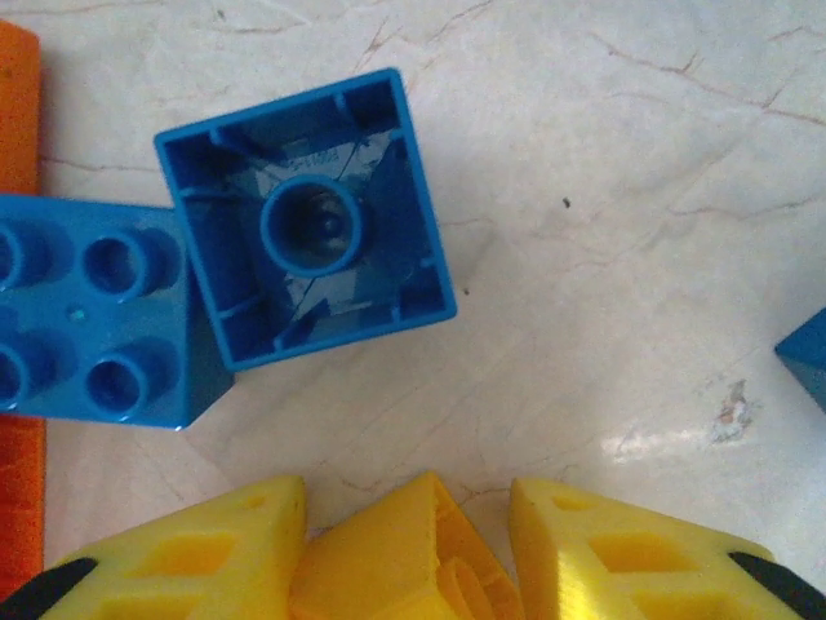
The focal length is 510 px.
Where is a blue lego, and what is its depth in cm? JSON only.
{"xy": [302, 199], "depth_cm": 7.2}
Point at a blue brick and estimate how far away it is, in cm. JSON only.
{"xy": [802, 351], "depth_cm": 8.4}
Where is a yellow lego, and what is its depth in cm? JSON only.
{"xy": [408, 558], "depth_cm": 6.7}
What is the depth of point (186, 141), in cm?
6.3
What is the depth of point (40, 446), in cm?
9.0
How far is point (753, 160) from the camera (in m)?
0.08
